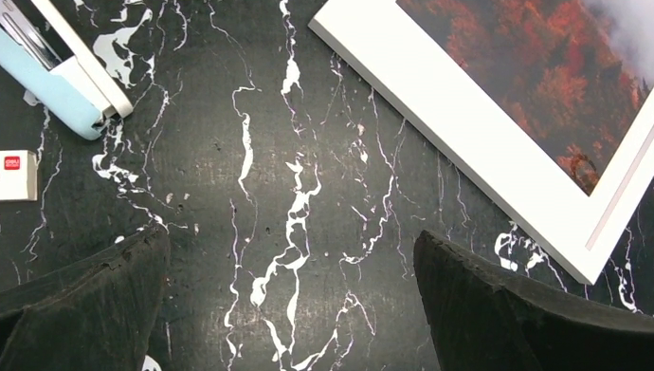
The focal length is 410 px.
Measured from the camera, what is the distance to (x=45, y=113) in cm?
25.4

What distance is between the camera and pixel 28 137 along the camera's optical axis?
9.84 inches

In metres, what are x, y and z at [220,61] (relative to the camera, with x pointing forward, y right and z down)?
(0.295, -0.078, -0.091)

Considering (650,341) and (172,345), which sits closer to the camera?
(650,341)

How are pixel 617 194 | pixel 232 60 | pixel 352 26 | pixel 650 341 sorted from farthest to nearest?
pixel 617 194, pixel 352 26, pixel 232 60, pixel 650 341

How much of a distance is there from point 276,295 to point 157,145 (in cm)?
13.7

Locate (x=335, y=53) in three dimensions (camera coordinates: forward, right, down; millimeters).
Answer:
(326, 6, -104)

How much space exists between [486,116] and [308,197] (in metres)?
0.173

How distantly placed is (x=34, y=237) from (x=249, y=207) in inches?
5.55

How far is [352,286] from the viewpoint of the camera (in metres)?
0.319

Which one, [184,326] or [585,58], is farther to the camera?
[585,58]

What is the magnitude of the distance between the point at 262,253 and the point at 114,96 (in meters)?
0.145

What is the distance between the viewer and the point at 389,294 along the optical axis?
0.329 meters

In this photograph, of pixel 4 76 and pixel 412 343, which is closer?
pixel 4 76

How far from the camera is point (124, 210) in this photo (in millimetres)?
267

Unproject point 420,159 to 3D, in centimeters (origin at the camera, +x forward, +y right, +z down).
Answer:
(34.6, 7.7, -2.1)

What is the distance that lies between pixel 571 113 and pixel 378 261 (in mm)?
234

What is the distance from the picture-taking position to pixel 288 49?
313mm

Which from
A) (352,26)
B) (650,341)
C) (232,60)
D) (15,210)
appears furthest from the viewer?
(352,26)

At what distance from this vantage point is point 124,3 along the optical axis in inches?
10.82

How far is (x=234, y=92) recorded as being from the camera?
297 millimetres

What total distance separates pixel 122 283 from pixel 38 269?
0.639ft

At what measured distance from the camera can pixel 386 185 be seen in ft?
1.095
